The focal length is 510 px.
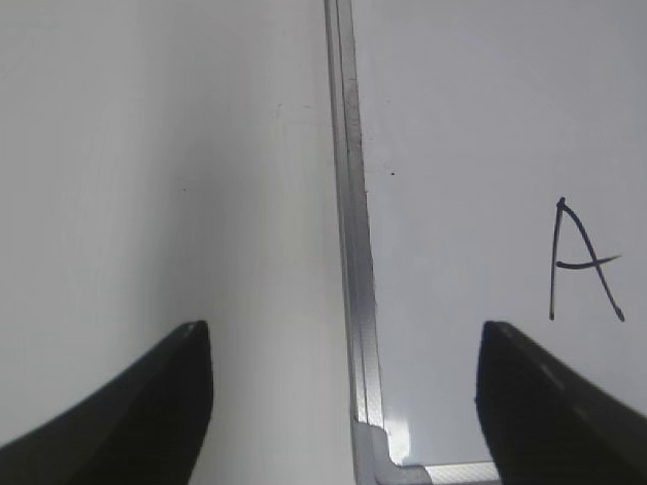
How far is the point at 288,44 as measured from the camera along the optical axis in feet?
1.210

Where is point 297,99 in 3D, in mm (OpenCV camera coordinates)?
(-19, -103, 361)

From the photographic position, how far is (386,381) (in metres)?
0.327

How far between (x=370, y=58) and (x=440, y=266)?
159mm

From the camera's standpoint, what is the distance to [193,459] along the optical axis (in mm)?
110

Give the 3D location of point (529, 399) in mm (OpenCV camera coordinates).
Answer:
(37, 28, 92)

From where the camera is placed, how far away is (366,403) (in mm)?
323

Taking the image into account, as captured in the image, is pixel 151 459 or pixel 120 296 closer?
pixel 151 459

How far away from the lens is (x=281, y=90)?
1.188ft

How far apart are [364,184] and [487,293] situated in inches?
4.35

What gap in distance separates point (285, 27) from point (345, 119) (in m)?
0.085

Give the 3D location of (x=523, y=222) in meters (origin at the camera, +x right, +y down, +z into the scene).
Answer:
(0.138, -0.014, 0.349)

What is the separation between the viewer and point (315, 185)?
35.0 centimetres

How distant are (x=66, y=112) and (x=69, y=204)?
66 millimetres

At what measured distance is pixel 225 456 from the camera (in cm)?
31.8

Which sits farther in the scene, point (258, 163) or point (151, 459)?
point (258, 163)

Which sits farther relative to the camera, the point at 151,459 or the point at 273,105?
the point at 273,105

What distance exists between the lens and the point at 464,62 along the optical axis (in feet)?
1.212

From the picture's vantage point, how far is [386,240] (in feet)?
1.125

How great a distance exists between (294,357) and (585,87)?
11.22 inches

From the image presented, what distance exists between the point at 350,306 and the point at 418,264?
54 millimetres
